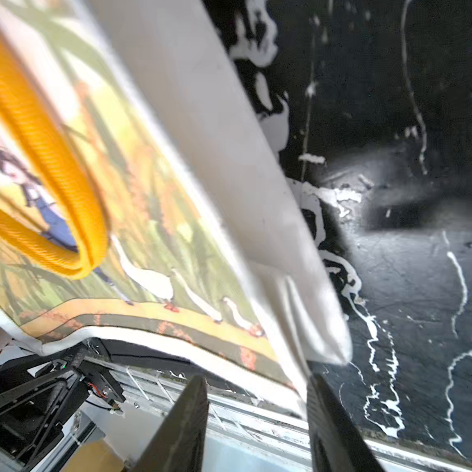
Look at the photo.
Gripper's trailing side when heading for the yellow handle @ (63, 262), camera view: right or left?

right

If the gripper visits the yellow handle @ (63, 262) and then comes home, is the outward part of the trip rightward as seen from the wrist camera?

no

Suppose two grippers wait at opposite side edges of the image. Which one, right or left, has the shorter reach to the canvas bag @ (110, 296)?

left

